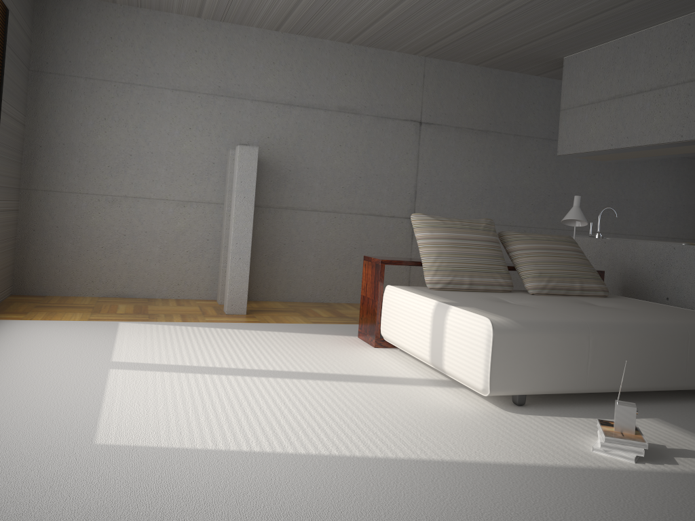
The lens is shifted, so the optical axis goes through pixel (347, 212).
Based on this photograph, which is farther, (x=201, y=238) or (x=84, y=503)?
(x=201, y=238)

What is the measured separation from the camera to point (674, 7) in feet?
17.7

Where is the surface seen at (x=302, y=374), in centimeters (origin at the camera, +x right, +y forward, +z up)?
(-29, 389, -105)

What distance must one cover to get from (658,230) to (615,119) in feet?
10.9

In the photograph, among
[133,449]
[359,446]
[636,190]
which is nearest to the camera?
[133,449]

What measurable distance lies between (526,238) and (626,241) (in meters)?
1.54

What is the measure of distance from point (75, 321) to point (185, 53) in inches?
125

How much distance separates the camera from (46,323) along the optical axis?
488cm

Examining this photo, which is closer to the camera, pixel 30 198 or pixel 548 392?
pixel 548 392

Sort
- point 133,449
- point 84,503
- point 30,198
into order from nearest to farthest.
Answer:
point 84,503 → point 133,449 → point 30,198

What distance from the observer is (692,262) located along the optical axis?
533 cm

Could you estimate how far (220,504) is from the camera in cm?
209

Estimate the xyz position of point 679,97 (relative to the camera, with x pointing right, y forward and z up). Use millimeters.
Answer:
(3090, 5581, 1072)

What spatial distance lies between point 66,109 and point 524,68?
18.1 ft

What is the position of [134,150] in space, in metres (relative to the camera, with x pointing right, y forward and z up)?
(-2.30, 6.50, 0.67)

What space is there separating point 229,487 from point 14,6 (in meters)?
4.90

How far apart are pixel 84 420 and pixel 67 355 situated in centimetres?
129

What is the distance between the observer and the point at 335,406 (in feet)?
10.8

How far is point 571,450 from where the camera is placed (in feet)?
9.41

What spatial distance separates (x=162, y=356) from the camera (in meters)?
4.08

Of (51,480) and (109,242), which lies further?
(109,242)

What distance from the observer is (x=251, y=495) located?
2.17 metres

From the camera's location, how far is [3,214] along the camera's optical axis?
551cm
